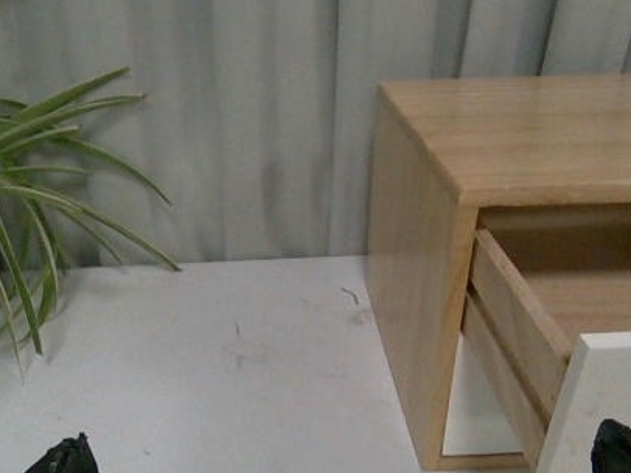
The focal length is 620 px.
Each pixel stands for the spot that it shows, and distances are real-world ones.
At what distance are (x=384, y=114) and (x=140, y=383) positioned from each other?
11.68 inches

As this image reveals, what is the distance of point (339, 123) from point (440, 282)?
11.42 inches

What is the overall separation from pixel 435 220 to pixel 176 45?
336 mm

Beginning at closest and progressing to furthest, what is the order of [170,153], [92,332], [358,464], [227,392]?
[358,464] < [227,392] < [92,332] < [170,153]

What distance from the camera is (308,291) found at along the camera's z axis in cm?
62.7

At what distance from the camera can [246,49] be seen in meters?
0.579

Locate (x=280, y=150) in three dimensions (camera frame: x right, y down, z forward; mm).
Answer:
(-36, -85, 631)

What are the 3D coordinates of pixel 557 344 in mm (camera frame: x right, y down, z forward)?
(97, 44, 255)

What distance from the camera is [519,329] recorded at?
0.285 metres

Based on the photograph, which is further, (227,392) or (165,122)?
(165,122)

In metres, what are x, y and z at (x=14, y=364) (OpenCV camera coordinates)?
(-0.260, 0.110, 0.508)

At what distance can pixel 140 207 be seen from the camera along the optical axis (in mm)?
640

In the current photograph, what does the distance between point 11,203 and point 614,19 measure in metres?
0.576

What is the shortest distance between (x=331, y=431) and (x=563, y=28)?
1.344ft

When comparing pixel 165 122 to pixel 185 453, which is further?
pixel 165 122

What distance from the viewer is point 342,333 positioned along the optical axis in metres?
0.563

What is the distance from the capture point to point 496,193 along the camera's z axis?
0.327 meters

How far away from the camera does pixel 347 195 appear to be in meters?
0.652

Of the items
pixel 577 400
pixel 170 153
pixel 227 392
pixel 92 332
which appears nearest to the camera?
pixel 577 400

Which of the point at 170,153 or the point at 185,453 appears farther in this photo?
the point at 170,153

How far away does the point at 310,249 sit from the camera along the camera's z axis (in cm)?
69.0

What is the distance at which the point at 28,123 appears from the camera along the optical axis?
1.810 feet

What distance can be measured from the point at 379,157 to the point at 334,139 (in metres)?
0.090
